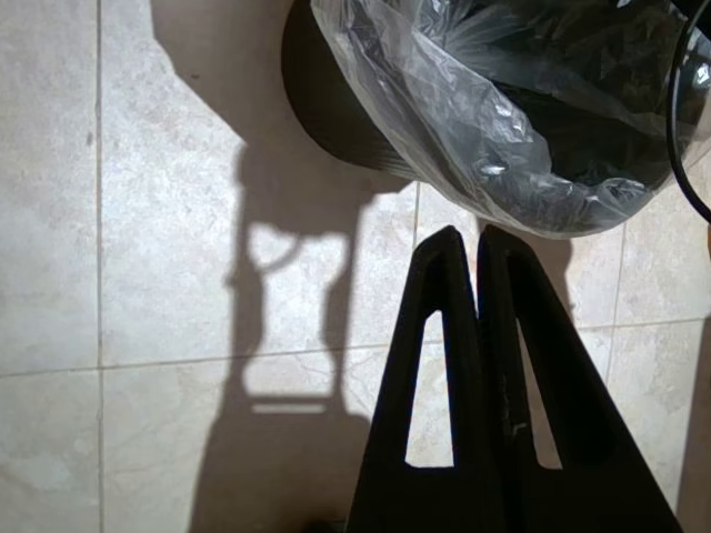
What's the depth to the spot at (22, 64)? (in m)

0.574 meters

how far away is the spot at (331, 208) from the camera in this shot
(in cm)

70.7 centimeters

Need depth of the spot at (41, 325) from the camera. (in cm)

60.6 centimeters

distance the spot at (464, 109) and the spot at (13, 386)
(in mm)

445 millimeters

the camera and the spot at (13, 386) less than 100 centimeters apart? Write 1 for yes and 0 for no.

1

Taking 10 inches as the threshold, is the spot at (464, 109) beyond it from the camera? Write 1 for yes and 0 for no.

1

